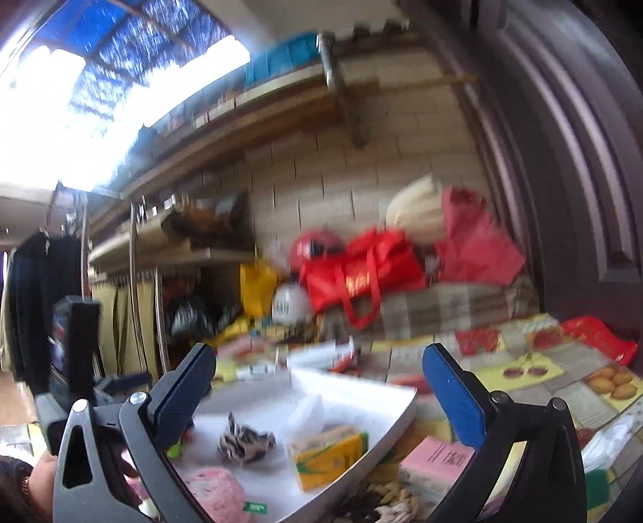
Query: Check if the pink tissue pack at column 435, row 462 is closer to camera than the spot at pixel column 280, row 93. Reply YES or NO.
Result: YES
Query: Say the depth of the spot at pixel column 322, row 226. Answer in cm.
Result: About 117 centimeters from the camera.
Query: what is distance of the spot at pixel column 424, row 236 to the camera
Answer in cm.
Result: Close to 83 centimeters.
